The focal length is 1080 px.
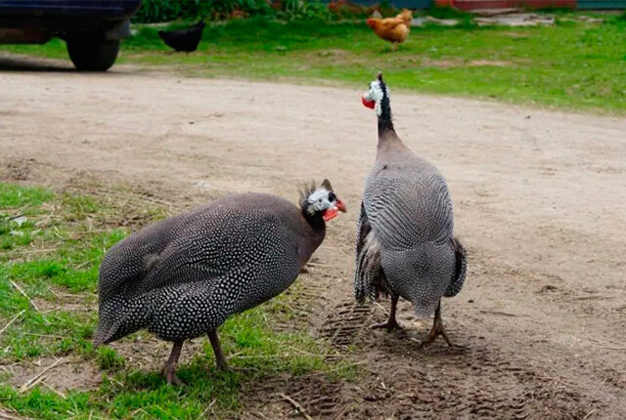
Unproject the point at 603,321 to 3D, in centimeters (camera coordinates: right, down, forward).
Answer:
(126, 49, 470)

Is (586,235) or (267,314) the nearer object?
(267,314)

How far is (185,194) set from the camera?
255 inches

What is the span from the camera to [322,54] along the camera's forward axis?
1469cm

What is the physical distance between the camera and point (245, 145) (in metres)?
7.91

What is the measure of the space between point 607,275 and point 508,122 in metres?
4.00

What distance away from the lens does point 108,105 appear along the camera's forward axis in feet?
30.7

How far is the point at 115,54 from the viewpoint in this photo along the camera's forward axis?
12312 mm

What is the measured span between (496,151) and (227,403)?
14.9 ft

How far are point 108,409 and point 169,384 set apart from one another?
0.83ft

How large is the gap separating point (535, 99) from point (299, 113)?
2.65 m

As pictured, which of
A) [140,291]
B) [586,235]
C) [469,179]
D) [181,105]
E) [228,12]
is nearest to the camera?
[140,291]

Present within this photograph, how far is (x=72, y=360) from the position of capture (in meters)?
4.15

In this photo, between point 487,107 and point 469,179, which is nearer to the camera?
point 469,179

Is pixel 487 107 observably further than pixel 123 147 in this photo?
Yes

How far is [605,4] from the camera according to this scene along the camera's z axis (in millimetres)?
21734

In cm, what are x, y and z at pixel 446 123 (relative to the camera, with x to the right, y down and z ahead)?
(111, -72, 899)

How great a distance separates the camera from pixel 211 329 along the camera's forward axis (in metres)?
3.94

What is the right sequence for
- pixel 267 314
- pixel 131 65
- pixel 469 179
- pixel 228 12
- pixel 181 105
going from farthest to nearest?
1. pixel 228 12
2. pixel 131 65
3. pixel 181 105
4. pixel 469 179
5. pixel 267 314

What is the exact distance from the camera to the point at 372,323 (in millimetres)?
4727

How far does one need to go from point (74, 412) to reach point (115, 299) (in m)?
0.44

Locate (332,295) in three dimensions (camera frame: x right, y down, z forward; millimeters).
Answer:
(88, 396, 5016)

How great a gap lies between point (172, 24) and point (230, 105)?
821cm
